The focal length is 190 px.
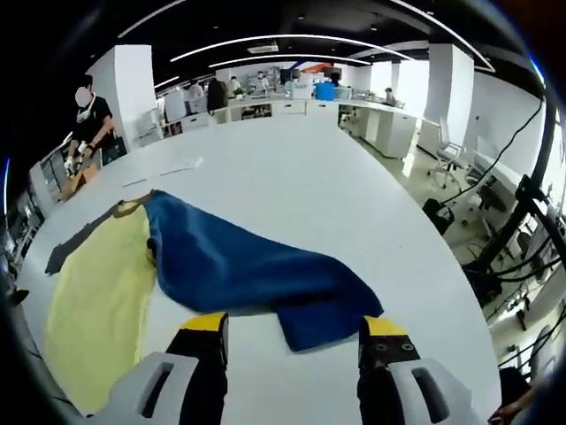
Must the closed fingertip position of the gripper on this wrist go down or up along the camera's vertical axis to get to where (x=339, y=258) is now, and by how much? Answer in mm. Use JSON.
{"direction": "up", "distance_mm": 24}

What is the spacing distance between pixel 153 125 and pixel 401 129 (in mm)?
3447

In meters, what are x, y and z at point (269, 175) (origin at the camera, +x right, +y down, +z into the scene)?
(-0.039, -0.098, 0.333)

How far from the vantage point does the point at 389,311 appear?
143 millimetres

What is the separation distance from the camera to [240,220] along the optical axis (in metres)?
0.25

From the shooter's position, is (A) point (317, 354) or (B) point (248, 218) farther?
(B) point (248, 218)

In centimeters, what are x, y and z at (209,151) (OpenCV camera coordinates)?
(-24.2, -22.9, 48.3)

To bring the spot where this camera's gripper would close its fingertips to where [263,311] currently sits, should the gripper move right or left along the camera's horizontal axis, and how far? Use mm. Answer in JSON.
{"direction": "left", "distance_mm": 35}

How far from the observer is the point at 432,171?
2069 mm

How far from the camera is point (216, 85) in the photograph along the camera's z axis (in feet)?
5.28

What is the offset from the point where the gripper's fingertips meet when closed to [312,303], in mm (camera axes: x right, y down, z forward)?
(8, 10, 27)

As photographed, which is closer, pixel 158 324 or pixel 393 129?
pixel 158 324

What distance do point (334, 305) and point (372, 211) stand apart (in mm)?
148

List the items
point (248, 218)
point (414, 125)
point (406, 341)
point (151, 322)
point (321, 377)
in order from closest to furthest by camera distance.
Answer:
point (406, 341) < point (321, 377) < point (151, 322) < point (248, 218) < point (414, 125)

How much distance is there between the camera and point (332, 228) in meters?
0.22

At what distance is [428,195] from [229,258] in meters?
2.27

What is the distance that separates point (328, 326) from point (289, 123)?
2.389ft

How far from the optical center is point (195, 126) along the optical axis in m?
1.85

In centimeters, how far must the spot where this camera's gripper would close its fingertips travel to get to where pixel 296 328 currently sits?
2.9

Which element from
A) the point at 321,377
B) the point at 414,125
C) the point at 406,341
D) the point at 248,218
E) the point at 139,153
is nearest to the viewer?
the point at 406,341

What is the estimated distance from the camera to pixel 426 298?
0.475 feet

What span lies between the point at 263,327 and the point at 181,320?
8.2 cm

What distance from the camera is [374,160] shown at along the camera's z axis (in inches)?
14.86

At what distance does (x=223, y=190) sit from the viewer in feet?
1.02

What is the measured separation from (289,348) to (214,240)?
148 mm

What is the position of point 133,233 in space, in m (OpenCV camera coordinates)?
(-0.244, 0.006, 0.216)

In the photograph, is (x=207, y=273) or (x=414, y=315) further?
(x=207, y=273)
